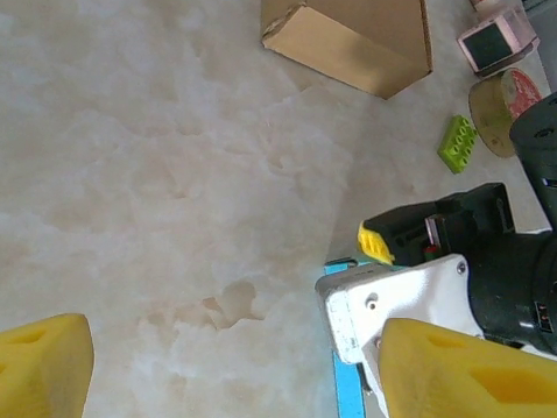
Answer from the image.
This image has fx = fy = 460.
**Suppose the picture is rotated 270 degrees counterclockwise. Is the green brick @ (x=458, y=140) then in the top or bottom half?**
bottom

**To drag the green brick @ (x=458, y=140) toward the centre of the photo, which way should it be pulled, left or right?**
left

